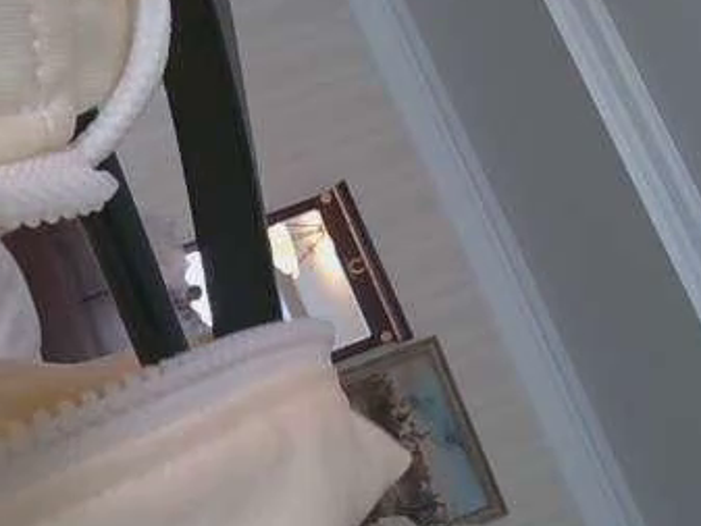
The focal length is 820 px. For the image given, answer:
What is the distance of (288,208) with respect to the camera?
11.738 ft

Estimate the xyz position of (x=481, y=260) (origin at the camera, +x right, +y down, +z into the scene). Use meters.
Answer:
(0.572, -0.003, 3.758)

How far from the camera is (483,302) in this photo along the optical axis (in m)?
3.712

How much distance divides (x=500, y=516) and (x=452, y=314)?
882 mm

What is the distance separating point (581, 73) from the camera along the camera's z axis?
2.921 meters

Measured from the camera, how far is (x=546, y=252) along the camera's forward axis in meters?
3.544

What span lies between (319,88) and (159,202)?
3.026 feet

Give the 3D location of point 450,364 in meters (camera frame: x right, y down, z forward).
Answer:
(0.425, 0.449, 3.613)

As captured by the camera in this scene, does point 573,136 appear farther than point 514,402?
No

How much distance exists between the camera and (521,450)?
11.752ft

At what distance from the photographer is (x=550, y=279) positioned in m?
3.581

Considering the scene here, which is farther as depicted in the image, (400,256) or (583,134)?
(400,256)

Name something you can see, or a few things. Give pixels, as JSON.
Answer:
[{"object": "hanger", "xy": [209, 92]}]

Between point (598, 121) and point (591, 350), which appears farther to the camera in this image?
point (591, 350)

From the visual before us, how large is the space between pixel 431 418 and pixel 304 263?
2.822 ft

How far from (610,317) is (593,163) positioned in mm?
623

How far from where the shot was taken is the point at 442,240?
3746 mm

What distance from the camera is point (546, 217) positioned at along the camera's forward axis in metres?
3.448
